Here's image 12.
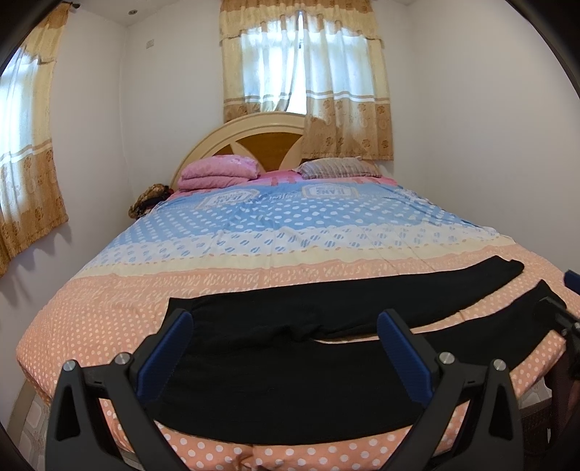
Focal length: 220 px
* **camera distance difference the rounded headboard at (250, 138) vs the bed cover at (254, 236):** 1.03 meters
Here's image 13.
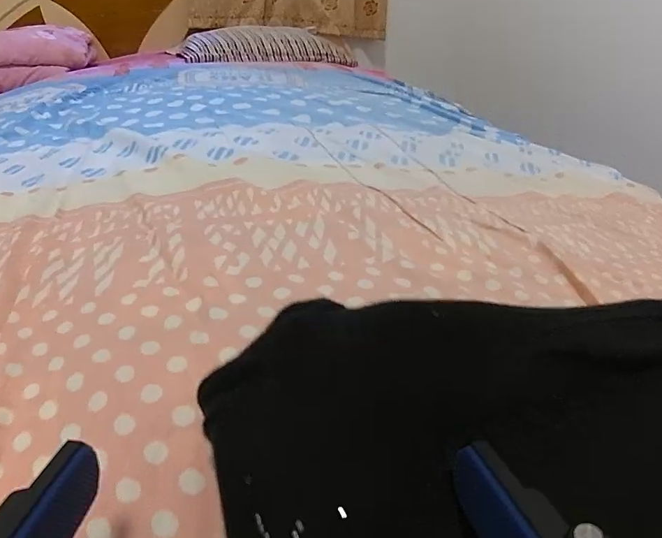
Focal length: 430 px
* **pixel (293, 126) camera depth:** 0.58 meters
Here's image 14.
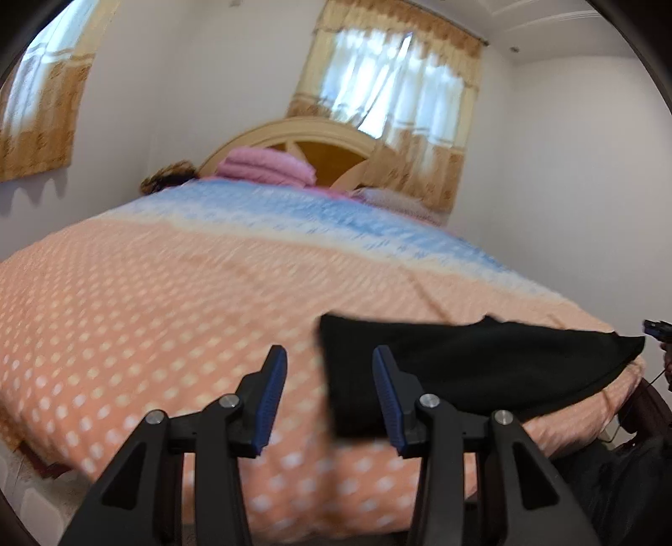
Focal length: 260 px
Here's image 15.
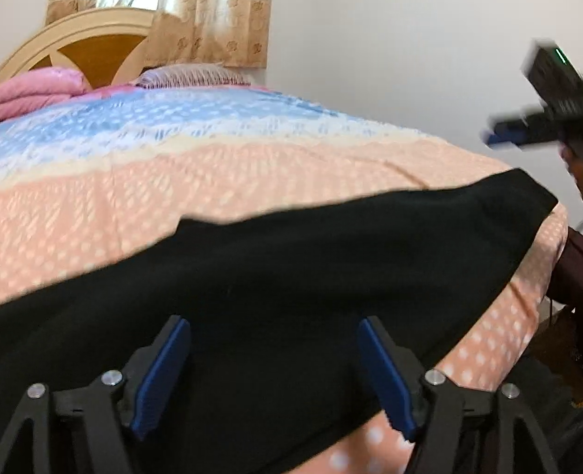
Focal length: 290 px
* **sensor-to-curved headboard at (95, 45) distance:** 1.09 meters
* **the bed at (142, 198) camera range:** 0.28 meters
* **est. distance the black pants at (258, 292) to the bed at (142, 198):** 0.20 meters
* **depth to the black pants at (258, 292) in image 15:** 0.16 meters
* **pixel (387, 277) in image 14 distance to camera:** 0.47 meters
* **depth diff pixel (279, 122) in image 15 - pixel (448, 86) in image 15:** -0.50 meters
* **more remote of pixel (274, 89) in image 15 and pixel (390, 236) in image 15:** Pixel (274, 89) in image 15
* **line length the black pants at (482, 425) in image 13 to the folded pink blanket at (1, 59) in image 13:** 1.52 meters
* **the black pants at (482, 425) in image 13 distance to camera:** 0.14 meters
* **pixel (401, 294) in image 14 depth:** 0.42 meters
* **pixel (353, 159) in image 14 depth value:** 1.78 meters
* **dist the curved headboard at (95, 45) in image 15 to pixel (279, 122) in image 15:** 1.45 meters
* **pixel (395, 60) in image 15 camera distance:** 1.36 meters
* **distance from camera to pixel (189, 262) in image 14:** 0.33 meters
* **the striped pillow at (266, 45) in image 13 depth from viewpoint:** 1.38 meters
